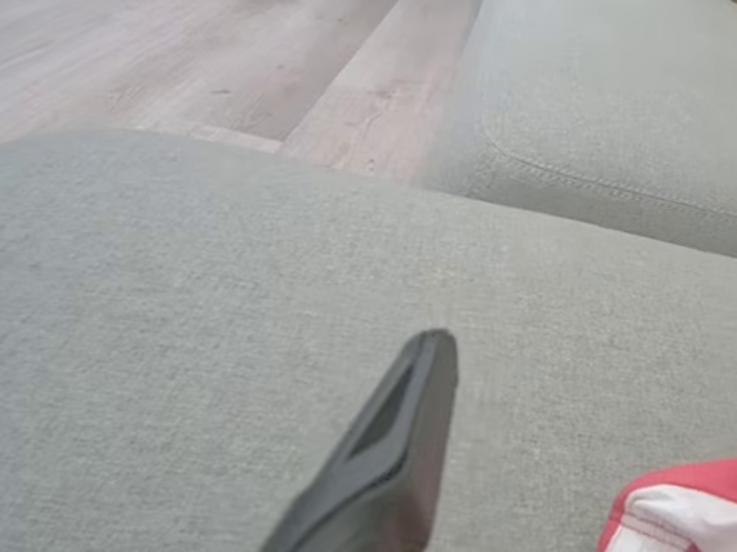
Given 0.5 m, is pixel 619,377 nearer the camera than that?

Yes

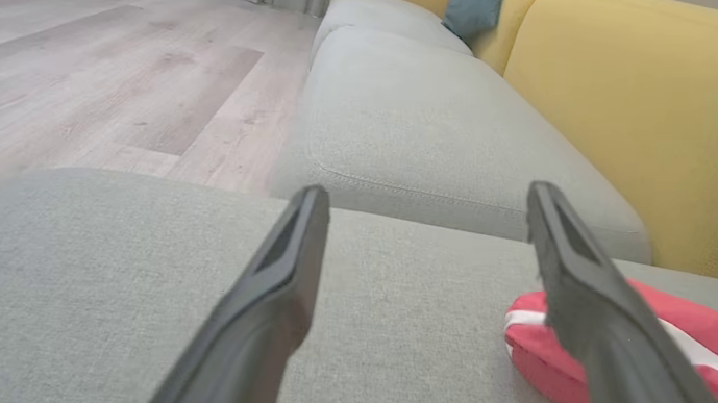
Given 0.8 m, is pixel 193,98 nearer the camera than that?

No

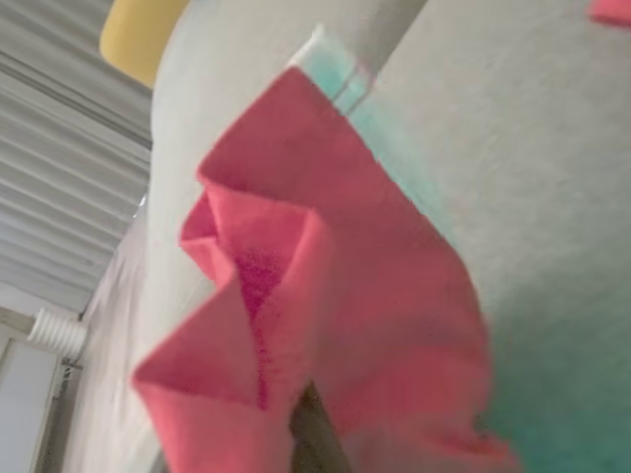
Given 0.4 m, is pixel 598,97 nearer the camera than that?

Yes

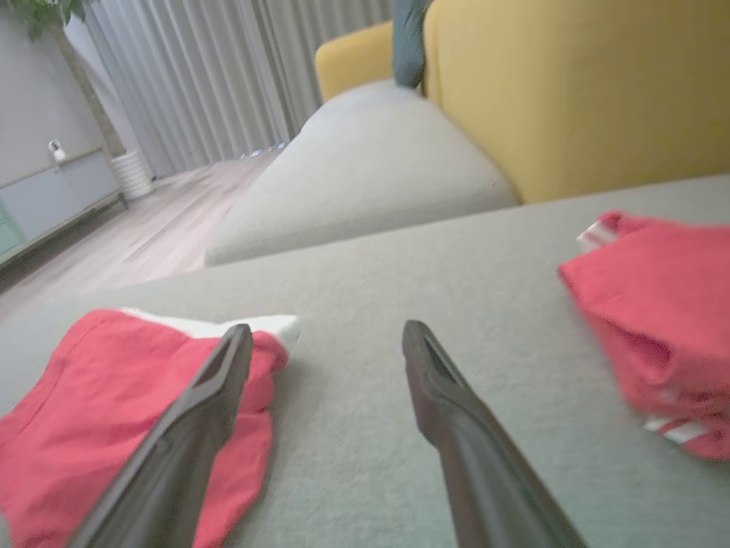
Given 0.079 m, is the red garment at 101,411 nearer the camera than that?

No

